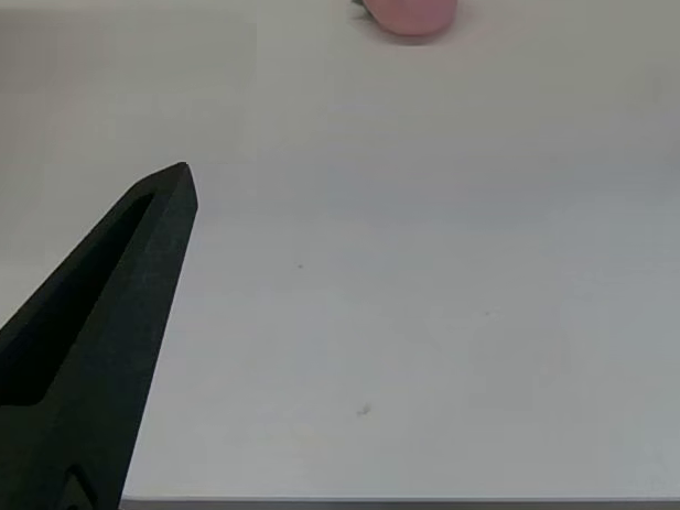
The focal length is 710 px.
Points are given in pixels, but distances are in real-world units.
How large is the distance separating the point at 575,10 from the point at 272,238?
253mm

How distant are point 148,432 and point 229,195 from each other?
0.398 ft

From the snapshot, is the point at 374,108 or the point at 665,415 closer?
the point at 665,415

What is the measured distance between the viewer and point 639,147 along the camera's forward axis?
0.353 m

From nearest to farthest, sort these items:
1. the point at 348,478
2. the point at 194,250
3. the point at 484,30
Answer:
the point at 348,478 → the point at 194,250 → the point at 484,30

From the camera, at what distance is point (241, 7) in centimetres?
45.4

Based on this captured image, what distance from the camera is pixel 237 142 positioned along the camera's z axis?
1.223ft

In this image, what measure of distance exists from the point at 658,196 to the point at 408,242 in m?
0.124

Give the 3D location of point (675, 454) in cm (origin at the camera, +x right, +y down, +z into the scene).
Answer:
(12.2, 7.3, 25.3)

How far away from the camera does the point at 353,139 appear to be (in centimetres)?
37.0

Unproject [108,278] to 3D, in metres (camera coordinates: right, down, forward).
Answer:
(-0.031, 0.003, 0.100)

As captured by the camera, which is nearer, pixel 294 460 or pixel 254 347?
pixel 294 460

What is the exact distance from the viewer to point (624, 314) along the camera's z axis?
11.45 inches

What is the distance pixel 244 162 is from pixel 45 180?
0.322 ft

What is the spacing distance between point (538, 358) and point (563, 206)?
85 mm

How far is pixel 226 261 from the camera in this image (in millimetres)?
324

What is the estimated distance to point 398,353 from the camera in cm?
28.8

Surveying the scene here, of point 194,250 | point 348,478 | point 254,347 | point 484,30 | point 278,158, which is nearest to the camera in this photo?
point 348,478

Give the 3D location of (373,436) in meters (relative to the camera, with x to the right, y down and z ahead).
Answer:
(0.013, 0.067, 0.267)

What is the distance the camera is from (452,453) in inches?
10.25

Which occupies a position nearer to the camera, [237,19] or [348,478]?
[348,478]

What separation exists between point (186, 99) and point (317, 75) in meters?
0.074

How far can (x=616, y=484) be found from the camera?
248 mm
